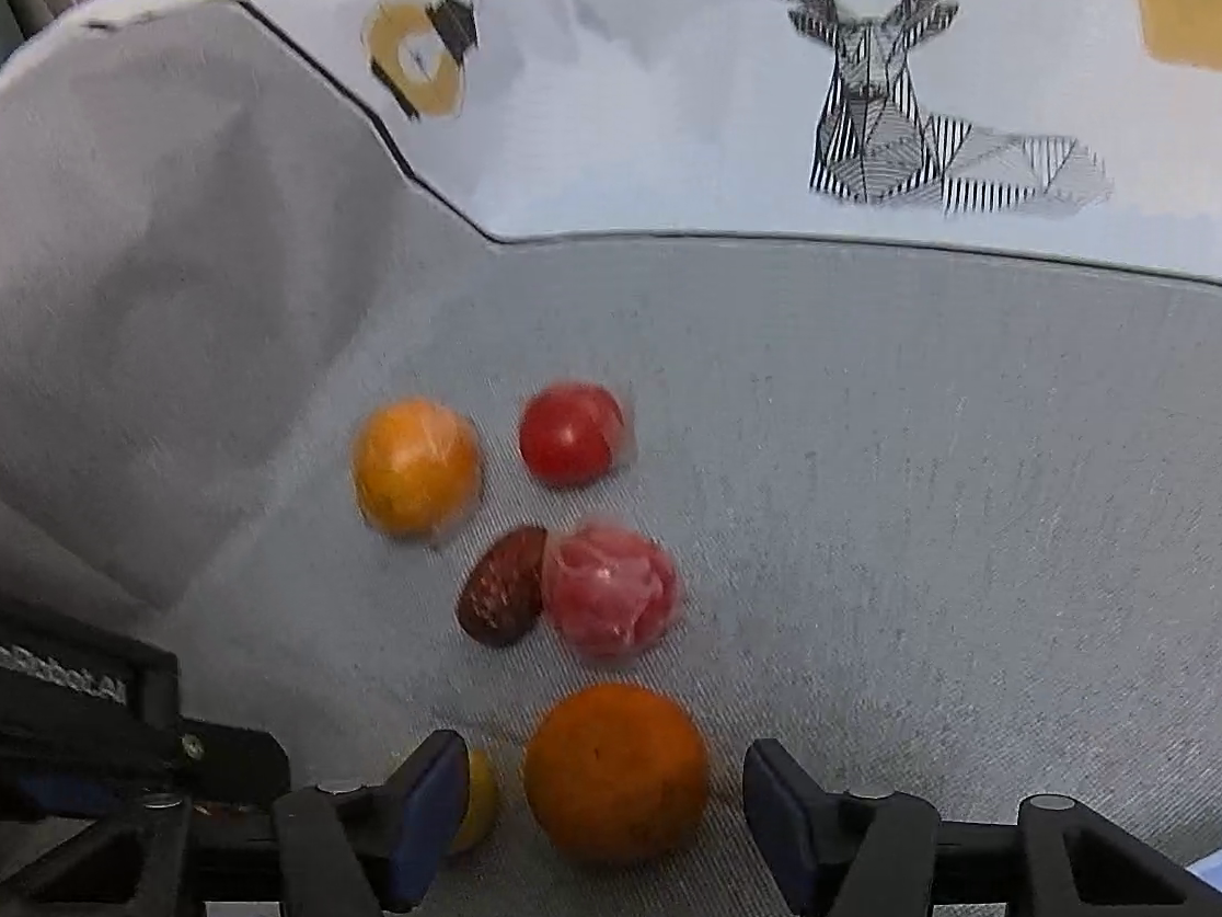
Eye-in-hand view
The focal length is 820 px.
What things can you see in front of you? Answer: I see a large orange ball-shaped fruit, a smaller yellow-orange one, a red round one, a pinkish wrapped ball, a brown oval item, a partly hidden yellow item and a printed animal drawing on grey and white fabric.
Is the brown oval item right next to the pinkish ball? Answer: Yes, the brown oval item is right beside the pinkish ball.
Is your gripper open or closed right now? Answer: It's open.
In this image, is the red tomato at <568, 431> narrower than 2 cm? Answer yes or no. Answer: no
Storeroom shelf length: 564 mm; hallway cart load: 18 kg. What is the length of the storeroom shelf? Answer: 564 mm
